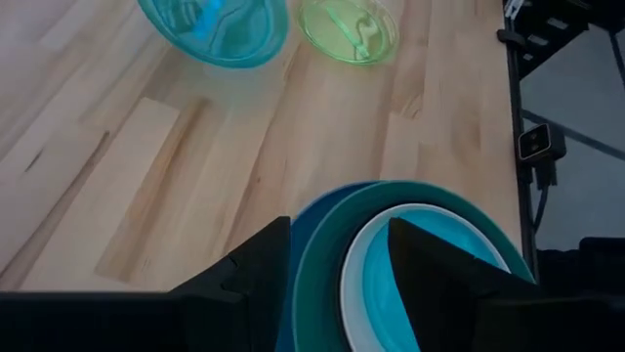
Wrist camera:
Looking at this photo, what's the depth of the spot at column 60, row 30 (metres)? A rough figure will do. approx. 0.34 m
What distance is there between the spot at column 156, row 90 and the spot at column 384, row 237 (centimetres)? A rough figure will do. approx. 29 cm
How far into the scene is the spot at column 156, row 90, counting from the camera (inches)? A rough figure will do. approx. 13 in
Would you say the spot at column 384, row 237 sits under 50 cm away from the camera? yes
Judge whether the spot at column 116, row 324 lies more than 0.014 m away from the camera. yes
